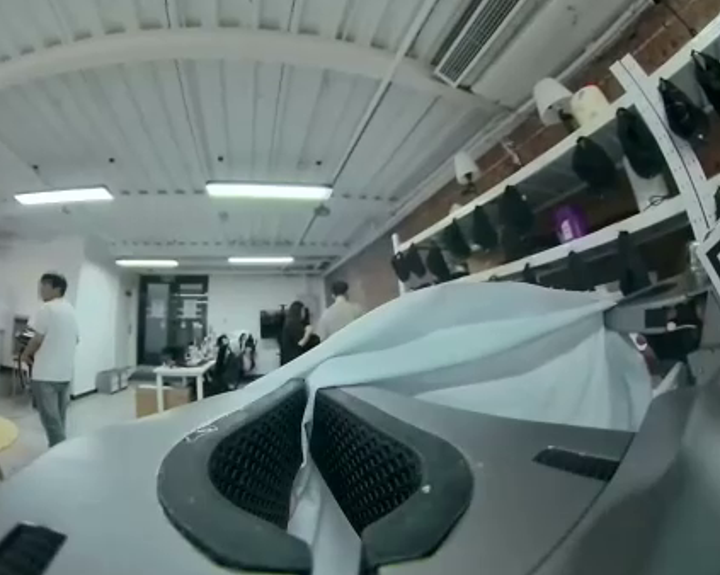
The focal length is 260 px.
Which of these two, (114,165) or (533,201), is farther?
(114,165)

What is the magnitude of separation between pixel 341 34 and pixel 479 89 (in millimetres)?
949

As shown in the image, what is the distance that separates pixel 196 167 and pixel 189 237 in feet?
7.04

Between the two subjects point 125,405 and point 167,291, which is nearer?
point 125,405

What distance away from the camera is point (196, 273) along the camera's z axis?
183.54 inches

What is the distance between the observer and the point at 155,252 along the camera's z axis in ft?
12.45

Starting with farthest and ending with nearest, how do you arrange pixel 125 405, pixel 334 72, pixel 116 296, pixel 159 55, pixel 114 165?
pixel 116 296 > pixel 125 405 > pixel 114 165 > pixel 334 72 > pixel 159 55

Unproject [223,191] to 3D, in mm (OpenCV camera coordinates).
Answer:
(-1215, -870, 2004)

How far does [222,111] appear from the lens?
1.51m

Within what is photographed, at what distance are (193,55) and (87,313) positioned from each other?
4.58m

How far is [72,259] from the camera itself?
257.9cm

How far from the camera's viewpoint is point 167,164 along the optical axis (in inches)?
74.62

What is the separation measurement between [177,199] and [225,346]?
2.00m

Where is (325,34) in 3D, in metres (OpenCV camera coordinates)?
(-0.120, -1.505, 1.115)

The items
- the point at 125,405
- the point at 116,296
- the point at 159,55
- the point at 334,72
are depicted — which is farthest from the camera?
the point at 116,296

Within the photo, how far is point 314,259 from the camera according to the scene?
16.552ft

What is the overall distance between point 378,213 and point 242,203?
6.277 feet

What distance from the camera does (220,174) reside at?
7.484ft

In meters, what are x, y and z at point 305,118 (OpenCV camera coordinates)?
(-0.396, -1.388, 1.804)

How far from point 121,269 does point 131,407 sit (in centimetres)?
310.5

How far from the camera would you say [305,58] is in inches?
43.51

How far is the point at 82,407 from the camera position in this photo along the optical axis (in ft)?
7.24
